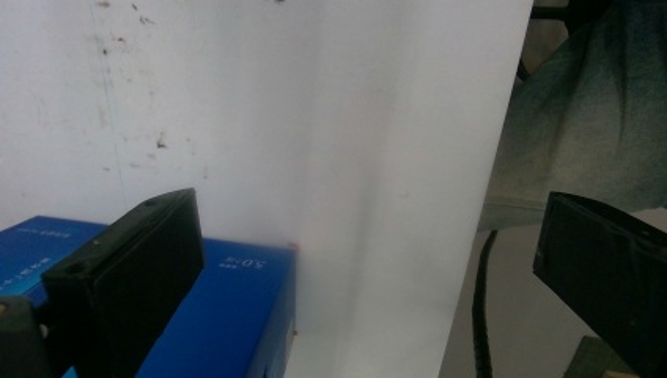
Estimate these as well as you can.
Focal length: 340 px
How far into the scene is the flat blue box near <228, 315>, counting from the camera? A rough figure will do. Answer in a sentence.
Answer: The camera is 216 mm from the flat blue box near <228, 315>.
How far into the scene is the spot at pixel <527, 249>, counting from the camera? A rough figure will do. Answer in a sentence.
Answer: The camera is 1019 mm from the spot at pixel <527, 249>.
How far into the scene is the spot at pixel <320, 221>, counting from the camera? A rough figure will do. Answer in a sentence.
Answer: The camera is 280 mm from the spot at pixel <320, 221>.
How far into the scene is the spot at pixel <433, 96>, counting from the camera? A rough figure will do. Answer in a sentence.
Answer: The camera is 236 mm from the spot at pixel <433, 96>.
